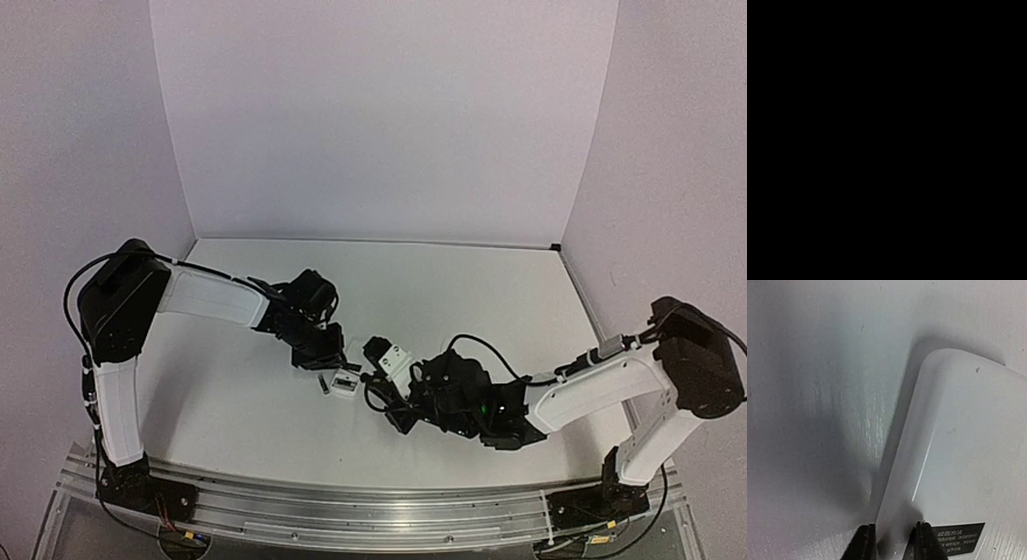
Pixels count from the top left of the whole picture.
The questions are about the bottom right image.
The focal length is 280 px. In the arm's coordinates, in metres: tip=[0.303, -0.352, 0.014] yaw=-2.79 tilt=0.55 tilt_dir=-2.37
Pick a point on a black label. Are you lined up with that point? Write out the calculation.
Black label: at (946, 537)
Going straight down, the gripper lands at: (893, 537)
Offset right in the picture ≈ 0.021 m
Offset up in the picture ≈ -0.006 m
Picture right, in the arm's axes = (cos(yaw), sin(yaw)) = (cos(-2.79), sin(-2.79)) = (-0.939, -0.344)
Picture up, in the arm's axes = (-sin(yaw), cos(yaw)) = (0.344, -0.939)
Move = offset right × picture right + offset up × picture up = 0.021 × (-0.939, -0.344) + (-0.006) × (0.344, -0.939) = (-0.022, -0.002) m
Goal = tip + move = (0.303, -0.352) + (-0.022, -0.002) = (0.281, -0.354) m
Distance to move = √((-0.022)² + (-0.002)²) = 0.022 m
Lined up (within 0.02 m)? 0.022 ≥ 0.02, so no
